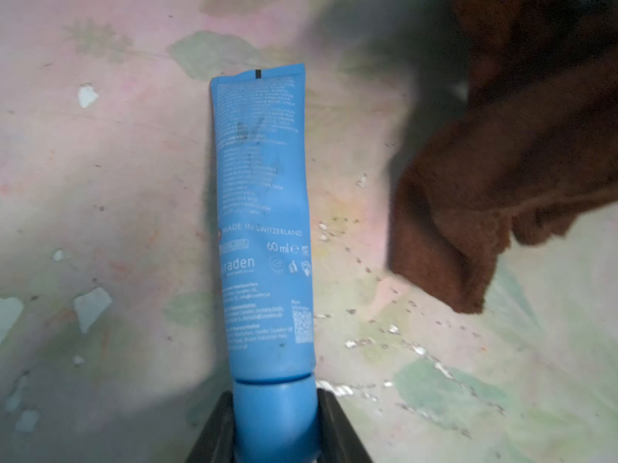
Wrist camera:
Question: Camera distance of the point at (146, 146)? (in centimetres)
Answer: 11.2

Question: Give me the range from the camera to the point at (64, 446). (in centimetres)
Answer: 7.8

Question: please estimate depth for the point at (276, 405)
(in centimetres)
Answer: 7.3

